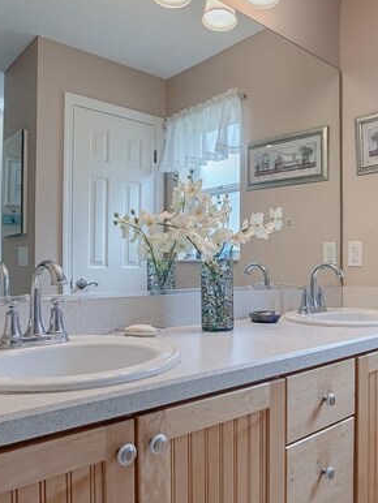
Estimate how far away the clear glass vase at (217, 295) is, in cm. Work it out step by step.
Opposite edges: (217, 259), (217, 332)
Actual size: about 22.9 cm
Size in the image = 332 - 259 = 73 px
Focal length: about 460 px
Distance = focal length * actual size / size in the image = 460 * 22.9 / 73 = 144.3 cm
